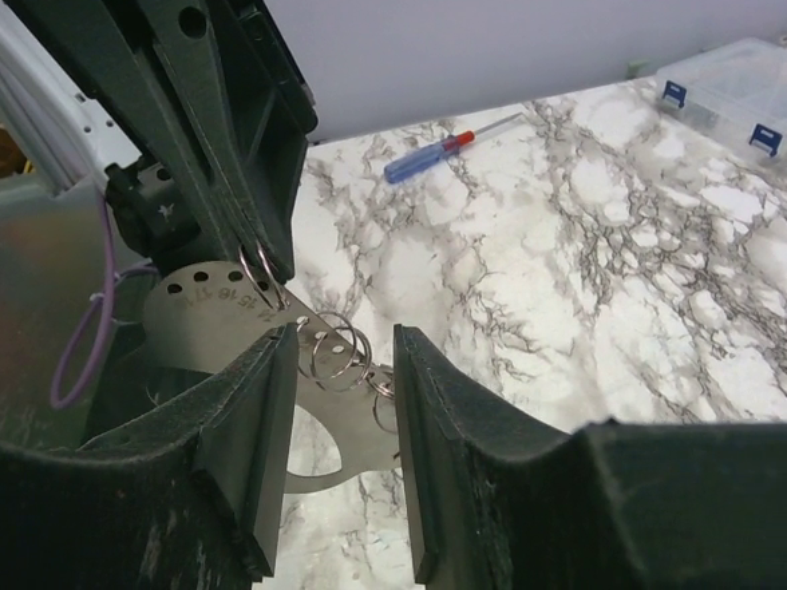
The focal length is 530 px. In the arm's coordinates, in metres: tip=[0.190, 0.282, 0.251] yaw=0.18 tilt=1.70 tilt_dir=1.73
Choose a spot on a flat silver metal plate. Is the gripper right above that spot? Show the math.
Flat silver metal plate: pixel (205, 316)
Going straight down, the gripper lands: below the picture
Gap right in the picture: about -0.038 m
Gap up in the picture: about 0.007 m
Picture right, in the arm's axes = (cos(yaw), sin(yaw)) = (cos(0.18), sin(0.18)) = (0.984, 0.179)
Picture up, in the arm's axes = (-sin(yaw), cos(yaw)) = (-0.179, 0.984)
Move = gap right * picture right + gap up * picture up = -0.038 * (0.984, 0.179) + 0.007 * (-0.179, 0.984) = (-0.039, 0.000) m
New position = tip + move = (0.190, 0.282) + (-0.039, 0.000) = (0.151, 0.282) m
Length of the move = sqrt((-0.039)^2 + 0.000^2) = 0.039 m
Lined up (within 0.02 m)? 0.039 >= 0.02, so no
